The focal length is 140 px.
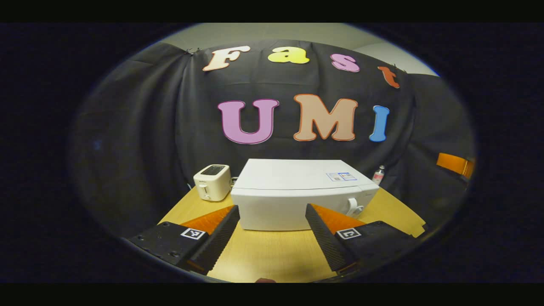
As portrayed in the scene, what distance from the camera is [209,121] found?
65.0 cm

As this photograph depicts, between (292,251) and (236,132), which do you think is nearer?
(292,251)

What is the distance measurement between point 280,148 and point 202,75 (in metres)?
0.69

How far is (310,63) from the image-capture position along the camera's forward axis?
1.865ft

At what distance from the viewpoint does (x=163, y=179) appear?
1.901 feet

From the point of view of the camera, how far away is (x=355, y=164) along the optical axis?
67.8 centimetres

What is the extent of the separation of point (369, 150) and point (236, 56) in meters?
0.99

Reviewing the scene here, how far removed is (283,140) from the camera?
66.1 centimetres

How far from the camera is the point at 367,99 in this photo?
56.0 centimetres

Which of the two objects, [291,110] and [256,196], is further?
[291,110]

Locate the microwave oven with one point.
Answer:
[297,193]

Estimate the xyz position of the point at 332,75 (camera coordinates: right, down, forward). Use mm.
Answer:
(336, -516, 587)

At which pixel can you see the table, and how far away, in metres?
(263, 255), 0.292 metres

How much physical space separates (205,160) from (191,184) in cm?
21.6

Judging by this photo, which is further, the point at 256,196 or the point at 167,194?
the point at 167,194

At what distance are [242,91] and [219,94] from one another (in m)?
0.13

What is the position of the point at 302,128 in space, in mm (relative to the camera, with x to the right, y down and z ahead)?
(145, -147, 643)

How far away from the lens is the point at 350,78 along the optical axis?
562mm

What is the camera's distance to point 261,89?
606 millimetres
